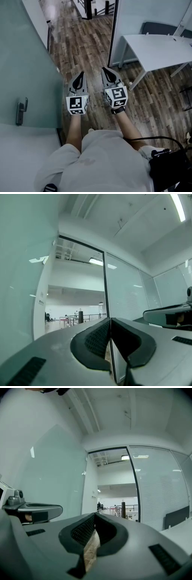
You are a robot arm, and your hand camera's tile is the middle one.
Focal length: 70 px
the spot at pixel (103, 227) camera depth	1.68 metres
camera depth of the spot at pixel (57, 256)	2.78 metres
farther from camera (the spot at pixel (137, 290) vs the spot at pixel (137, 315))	the spot at pixel (137, 290)
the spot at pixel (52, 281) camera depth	2.55 metres
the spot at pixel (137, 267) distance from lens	1.77 metres
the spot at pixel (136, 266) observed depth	1.75 metres
